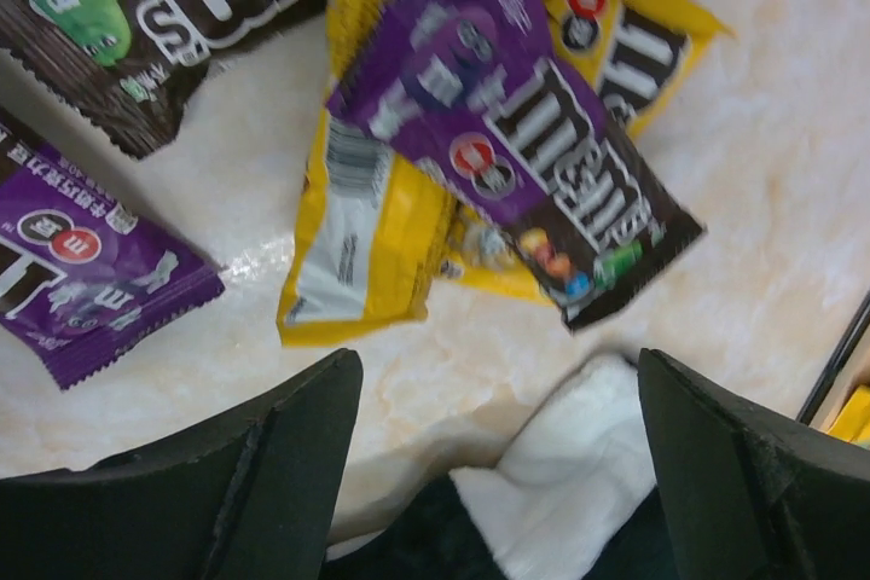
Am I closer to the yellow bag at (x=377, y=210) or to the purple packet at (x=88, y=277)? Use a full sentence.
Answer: Of the yellow bag at (x=377, y=210) and the purple packet at (x=88, y=277), the manipulator's fingertips sit nearer to the yellow bag.
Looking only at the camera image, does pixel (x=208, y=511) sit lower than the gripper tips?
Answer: Yes.
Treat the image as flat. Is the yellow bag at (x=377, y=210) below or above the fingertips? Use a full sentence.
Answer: The yellow bag at (x=377, y=210) appears above the fingertips in the image.
